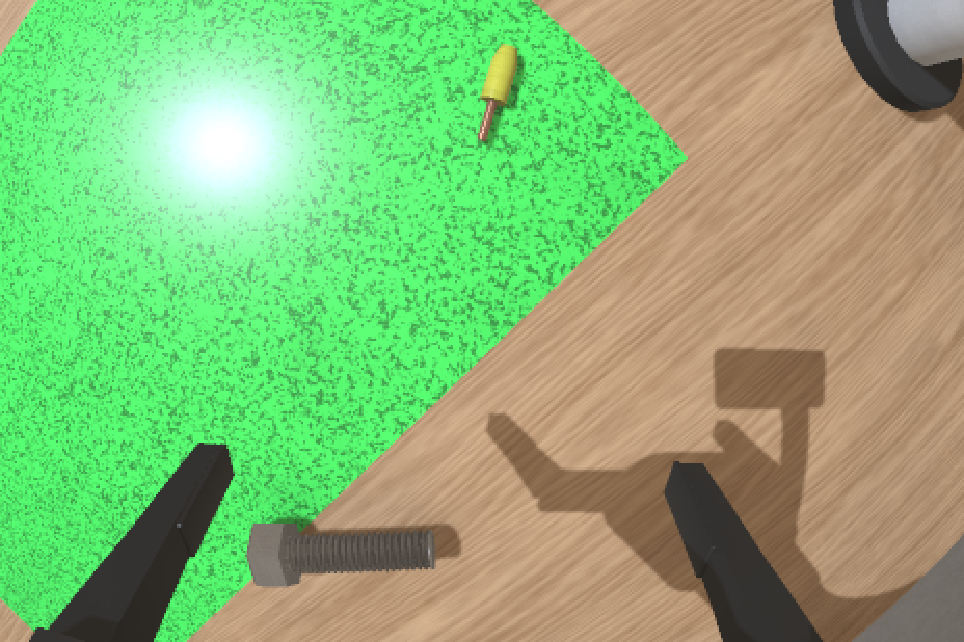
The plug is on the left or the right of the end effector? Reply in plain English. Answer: Right, judging by the image.
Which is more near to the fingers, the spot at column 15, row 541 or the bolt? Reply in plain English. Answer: The bolt.
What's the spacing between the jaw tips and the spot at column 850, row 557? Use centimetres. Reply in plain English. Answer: 30.9 centimetres in a straight line.
